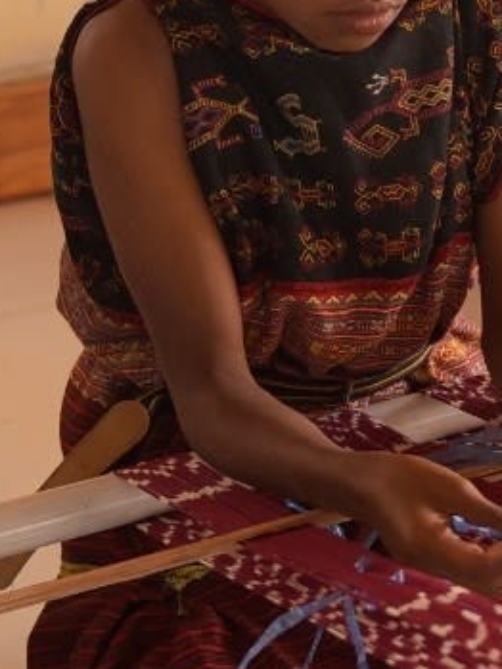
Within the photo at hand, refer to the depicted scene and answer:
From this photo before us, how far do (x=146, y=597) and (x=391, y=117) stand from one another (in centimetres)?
39

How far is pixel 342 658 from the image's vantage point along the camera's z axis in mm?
1660

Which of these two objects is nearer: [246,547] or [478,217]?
[246,547]

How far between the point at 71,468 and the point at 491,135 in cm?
40

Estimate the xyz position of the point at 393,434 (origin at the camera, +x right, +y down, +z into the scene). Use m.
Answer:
(0.10, 0.07, 1.68)

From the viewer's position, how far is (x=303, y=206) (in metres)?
1.72

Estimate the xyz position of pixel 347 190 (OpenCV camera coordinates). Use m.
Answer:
(0.07, -0.10, 1.72)

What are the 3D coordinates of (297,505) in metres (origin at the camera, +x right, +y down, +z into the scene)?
(0.03, 0.11, 1.59)

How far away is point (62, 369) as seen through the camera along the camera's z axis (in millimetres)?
2619

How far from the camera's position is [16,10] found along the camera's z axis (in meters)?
3.20

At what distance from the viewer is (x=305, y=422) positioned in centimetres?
161

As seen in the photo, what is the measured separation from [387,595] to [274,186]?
39cm

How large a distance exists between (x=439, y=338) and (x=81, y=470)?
31 centimetres

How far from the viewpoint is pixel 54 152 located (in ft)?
5.83

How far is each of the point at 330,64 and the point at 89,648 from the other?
0.46m

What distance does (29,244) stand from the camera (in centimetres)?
298

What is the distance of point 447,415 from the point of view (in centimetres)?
172

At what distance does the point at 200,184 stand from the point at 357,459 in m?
0.27

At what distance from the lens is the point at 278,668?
5.43 feet
